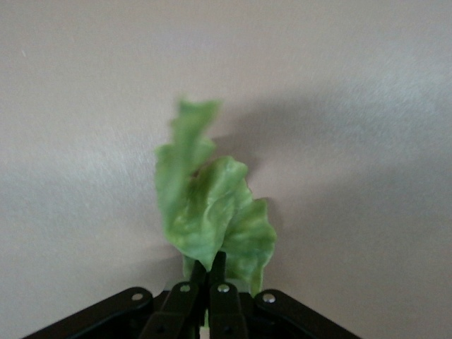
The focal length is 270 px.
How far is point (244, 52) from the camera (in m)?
0.148
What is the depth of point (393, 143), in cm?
15.2
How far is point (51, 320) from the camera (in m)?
0.164
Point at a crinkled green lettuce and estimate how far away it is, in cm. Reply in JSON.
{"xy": [210, 213], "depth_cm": 13.8}
